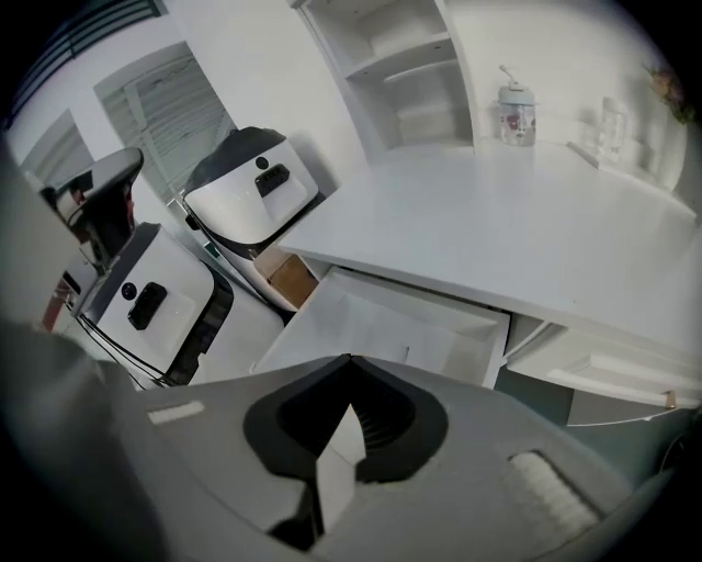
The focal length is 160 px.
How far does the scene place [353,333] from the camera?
337mm

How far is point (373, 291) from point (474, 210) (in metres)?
0.21

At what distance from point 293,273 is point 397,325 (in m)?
0.29

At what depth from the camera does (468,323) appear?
21.4 cm

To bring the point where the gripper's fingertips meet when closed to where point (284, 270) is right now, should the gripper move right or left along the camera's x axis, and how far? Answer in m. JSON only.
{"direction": "left", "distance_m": 0.166}

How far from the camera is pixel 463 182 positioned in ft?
0.63

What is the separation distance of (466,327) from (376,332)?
0.538 feet

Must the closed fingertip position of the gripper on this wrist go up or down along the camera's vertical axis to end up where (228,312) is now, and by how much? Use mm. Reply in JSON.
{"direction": "down", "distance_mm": 91}

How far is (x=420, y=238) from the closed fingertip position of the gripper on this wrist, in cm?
13.0

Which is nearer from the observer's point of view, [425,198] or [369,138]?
[425,198]

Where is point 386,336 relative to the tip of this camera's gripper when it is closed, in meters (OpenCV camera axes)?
(0.076, 0.063, 0.199)

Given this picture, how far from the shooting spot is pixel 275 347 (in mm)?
293

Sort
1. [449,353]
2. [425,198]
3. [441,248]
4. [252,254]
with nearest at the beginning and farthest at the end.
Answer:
[441,248] → [425,198] → [449,353] → [252,254]

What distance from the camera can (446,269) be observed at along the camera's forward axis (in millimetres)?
125

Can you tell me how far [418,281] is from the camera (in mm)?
137

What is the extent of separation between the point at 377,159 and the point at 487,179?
12.57 inches

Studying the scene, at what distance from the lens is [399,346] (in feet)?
0.93

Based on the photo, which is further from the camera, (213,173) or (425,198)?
(213,173)

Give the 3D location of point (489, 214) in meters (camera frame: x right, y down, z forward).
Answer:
(0.147, -0.065, 0.139)

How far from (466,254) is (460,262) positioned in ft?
0.04

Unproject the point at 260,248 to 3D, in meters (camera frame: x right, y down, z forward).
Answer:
(-0.364, -0.112, 0.615)

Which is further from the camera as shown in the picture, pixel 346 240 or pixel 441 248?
pixel 346 240

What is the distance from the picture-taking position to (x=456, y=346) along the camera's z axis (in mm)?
242

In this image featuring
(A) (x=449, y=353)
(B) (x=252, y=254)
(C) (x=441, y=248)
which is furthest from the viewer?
(B) (x=252, y=254)

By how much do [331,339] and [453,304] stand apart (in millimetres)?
251

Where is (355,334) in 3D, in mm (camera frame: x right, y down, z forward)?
(10, 121, 333)

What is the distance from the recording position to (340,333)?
34.9 centimetres
